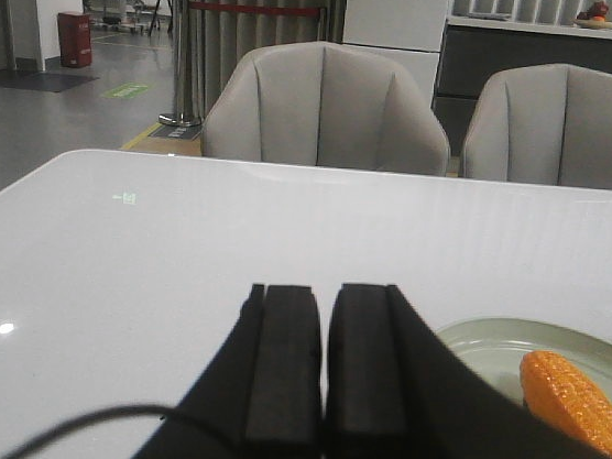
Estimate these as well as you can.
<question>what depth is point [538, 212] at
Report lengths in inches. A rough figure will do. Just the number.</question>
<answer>30</answer>
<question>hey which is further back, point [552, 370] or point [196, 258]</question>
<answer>point [196, 258]</answer>
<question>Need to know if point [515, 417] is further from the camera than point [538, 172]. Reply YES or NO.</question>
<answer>NO</answer>
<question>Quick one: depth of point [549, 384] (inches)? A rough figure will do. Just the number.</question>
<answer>14</answer>
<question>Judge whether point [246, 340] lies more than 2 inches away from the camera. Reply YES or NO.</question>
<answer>YES</answer>
